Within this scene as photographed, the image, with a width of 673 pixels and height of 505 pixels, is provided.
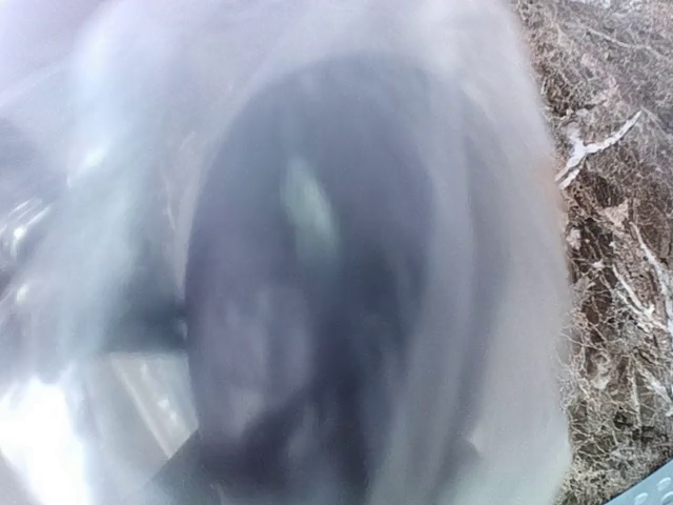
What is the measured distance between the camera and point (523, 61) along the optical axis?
178 millimetres

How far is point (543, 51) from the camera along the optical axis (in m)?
0.170

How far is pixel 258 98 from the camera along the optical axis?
20.9 centimetres

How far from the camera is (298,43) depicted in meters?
0.218

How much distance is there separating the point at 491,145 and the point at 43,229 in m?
0.271

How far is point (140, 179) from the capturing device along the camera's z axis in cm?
18.8

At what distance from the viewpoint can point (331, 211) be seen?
20.0 centimetres

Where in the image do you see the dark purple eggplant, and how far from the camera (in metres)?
(315,317), 0.187 metres

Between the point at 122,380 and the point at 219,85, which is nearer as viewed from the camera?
the point at 122,380

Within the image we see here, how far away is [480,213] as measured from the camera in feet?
0.624

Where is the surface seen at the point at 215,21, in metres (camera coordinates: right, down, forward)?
(-0.079, -0.163, 0.210)

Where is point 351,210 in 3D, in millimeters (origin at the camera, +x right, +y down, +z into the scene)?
(14, -24, 203)

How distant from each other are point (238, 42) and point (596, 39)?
0.764 ft

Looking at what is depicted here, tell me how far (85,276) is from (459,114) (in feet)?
0.774

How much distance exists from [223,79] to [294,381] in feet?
0.614

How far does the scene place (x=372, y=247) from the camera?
20.0cm
